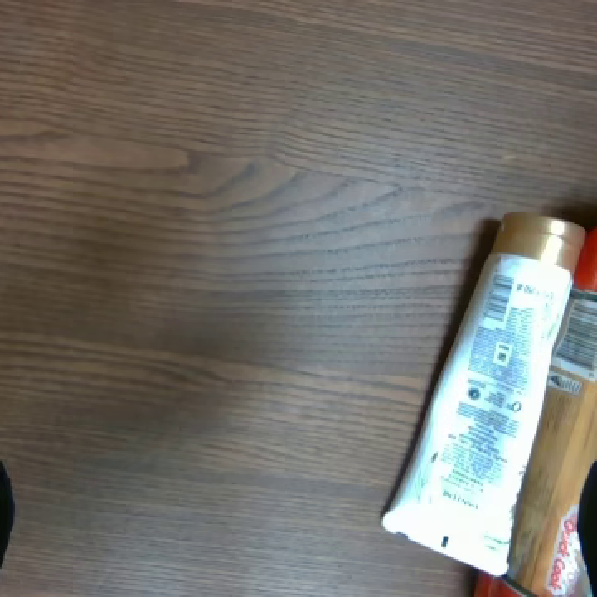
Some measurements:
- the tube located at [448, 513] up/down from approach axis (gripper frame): down 191mm
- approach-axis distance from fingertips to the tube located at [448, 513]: 168mm
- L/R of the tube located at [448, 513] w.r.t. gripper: right
